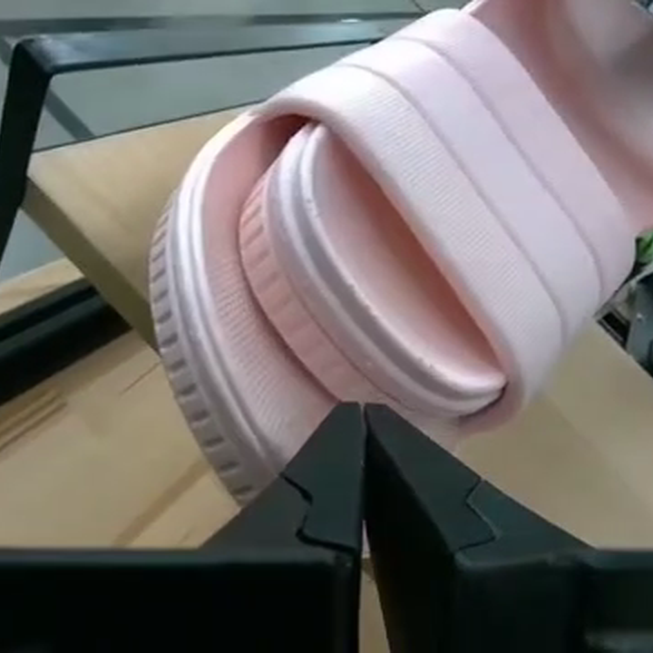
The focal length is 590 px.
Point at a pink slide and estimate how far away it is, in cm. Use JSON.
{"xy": [409, 214], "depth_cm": 12.3}
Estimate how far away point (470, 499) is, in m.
0.07
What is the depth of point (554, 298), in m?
0.14
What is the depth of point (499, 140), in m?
0.14
